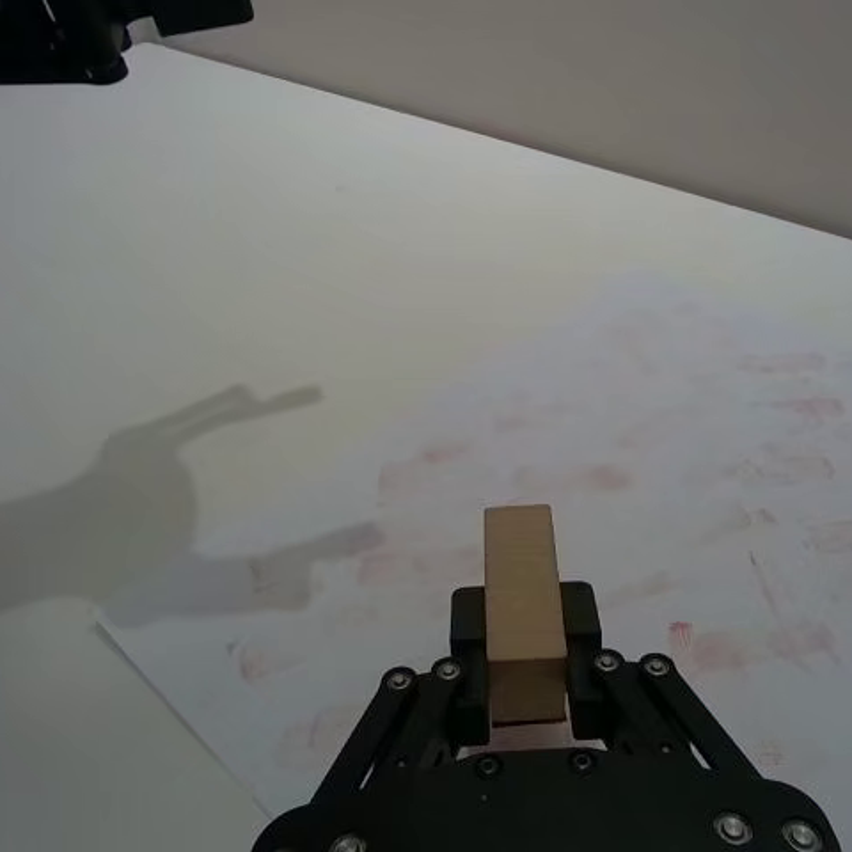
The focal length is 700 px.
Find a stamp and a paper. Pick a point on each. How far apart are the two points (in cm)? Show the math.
Stamp: at (524, 599), depth ≈ 16.7 cm
Paper: at (737, 462), depth ≈ 26.8 cm
Gap in the image plane ≈ 8.9 cm
Depth gap = 26.8 − 16.7 = 10.1 cm
Straight-line distance = √(gap in the image plane² + depth gap²) = √(8.9² + 10.1²) = 13.5 cm
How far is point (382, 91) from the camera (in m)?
0.571
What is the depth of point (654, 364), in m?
0.314
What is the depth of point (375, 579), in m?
0.227
